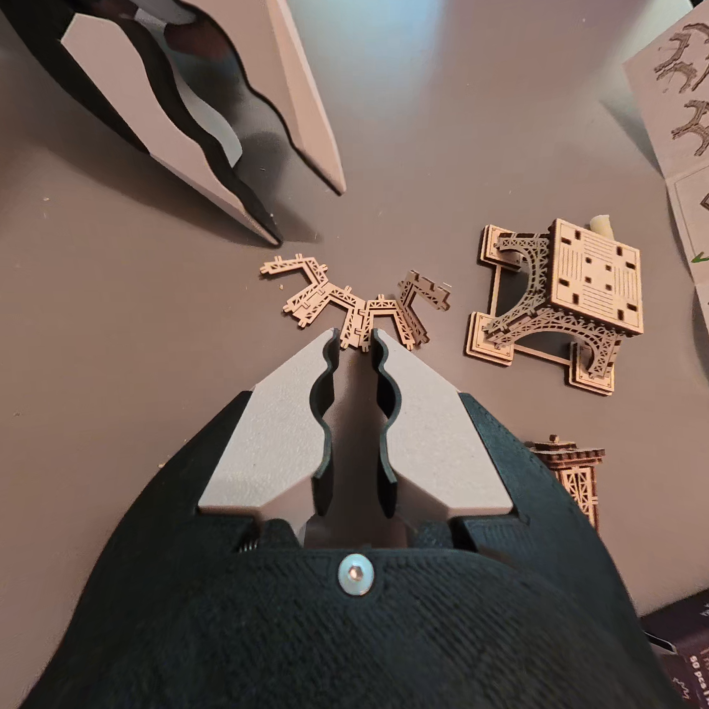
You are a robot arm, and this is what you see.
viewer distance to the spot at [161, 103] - 13 cm
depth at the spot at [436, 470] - 7 cm
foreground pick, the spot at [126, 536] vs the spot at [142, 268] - the spot at [126, 536]
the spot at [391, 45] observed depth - 23 cm
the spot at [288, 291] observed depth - 16 cm
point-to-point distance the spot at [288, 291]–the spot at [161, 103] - 9 cm
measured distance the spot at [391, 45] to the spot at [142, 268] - 23 cm
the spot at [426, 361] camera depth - 16 cm
